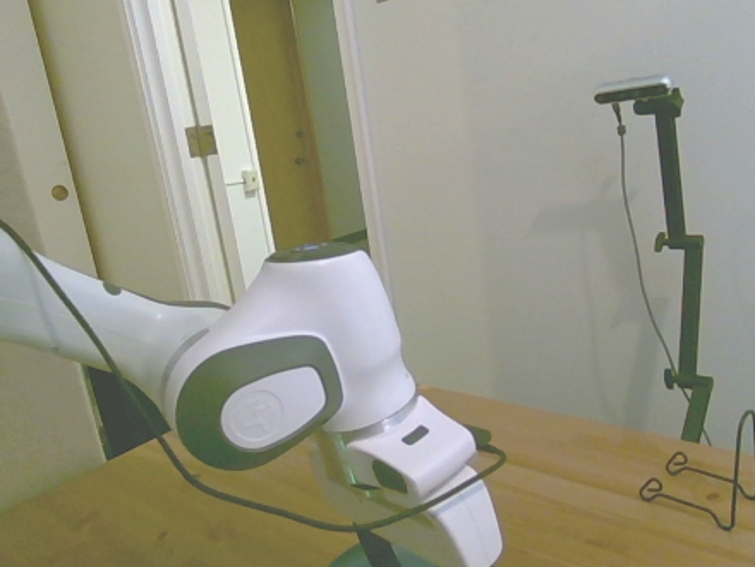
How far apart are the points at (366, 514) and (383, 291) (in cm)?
20.4
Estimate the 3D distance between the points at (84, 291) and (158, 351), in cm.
6.7
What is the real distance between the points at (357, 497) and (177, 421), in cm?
19.5
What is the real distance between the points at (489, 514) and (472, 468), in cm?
3.5
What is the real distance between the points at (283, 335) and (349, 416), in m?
0.08
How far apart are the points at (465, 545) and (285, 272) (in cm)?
22.8
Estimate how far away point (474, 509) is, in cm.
48.1
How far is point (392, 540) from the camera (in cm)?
61.1
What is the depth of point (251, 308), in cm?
45.7
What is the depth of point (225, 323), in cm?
45.7
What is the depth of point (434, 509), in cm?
46.9
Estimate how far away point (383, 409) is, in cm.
49.3
